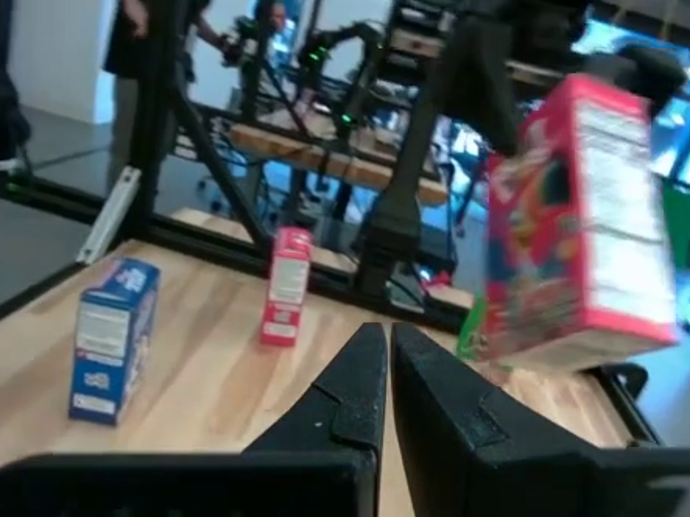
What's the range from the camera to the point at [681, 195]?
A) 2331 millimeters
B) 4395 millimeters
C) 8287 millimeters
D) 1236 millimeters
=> B
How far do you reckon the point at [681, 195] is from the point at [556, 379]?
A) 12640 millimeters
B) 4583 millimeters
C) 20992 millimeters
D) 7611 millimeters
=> B
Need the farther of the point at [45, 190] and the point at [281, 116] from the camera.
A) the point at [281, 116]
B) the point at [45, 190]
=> A
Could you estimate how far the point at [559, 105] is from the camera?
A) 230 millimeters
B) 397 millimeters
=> A
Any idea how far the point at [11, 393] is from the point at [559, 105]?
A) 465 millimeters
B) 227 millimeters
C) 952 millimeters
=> A
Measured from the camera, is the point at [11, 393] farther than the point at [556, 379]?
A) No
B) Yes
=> A
